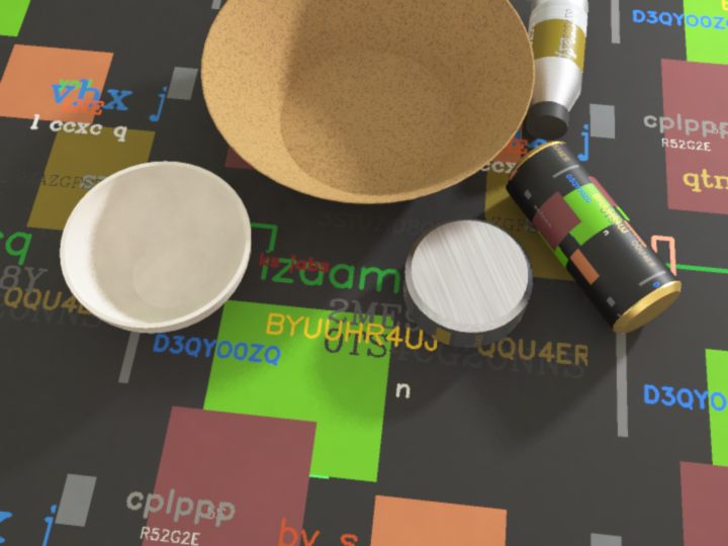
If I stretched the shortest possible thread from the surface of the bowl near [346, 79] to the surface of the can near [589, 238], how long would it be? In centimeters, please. 2
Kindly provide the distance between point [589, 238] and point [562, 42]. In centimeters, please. 17
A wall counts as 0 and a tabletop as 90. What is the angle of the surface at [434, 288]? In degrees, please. 90
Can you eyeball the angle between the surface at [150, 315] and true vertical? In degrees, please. 48
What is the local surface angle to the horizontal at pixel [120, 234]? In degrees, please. 45
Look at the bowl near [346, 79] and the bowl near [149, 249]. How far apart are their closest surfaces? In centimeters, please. 2
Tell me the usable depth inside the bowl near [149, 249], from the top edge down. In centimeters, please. 5
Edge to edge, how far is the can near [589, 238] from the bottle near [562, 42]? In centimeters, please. 2
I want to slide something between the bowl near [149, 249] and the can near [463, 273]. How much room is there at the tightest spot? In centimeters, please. 10
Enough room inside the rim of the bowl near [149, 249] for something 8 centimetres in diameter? Yes
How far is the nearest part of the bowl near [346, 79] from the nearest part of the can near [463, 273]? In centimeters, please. 2
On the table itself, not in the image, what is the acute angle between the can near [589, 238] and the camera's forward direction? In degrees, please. 30
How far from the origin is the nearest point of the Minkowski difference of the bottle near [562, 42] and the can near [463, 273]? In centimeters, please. 9
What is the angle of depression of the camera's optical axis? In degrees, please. 63
